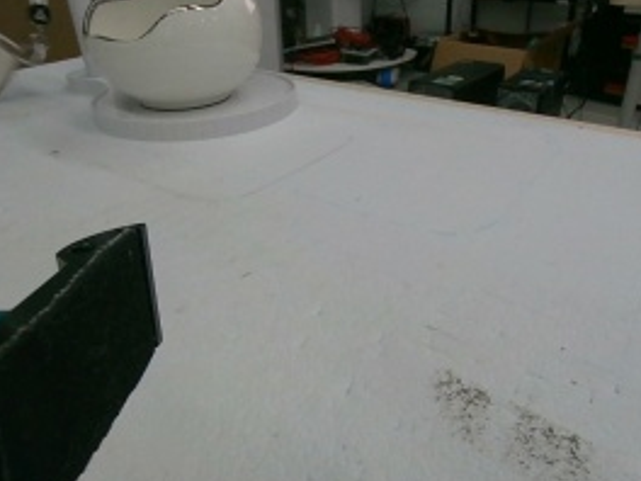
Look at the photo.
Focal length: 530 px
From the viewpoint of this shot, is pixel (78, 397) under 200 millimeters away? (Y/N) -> Y
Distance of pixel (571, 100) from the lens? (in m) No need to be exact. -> It's about 2.57 meters away.
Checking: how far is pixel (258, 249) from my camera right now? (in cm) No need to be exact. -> 25 centimeters or so.
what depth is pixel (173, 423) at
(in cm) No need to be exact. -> Looks like 17 centimeters.
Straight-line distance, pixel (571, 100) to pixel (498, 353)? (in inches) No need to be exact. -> My estimate is 109 inches.
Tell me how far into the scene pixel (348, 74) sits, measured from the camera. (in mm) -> Its depth is about 2994 millimeters.
